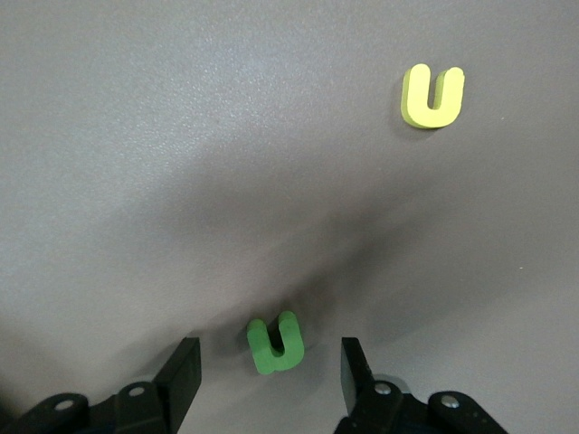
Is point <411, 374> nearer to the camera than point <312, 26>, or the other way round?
point <312, 26>

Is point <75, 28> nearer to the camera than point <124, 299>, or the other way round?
point <75, 28>

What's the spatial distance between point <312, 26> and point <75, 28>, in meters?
0.091

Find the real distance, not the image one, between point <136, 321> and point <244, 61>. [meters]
0.121

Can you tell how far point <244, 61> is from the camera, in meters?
0.140

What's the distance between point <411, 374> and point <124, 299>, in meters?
0.141

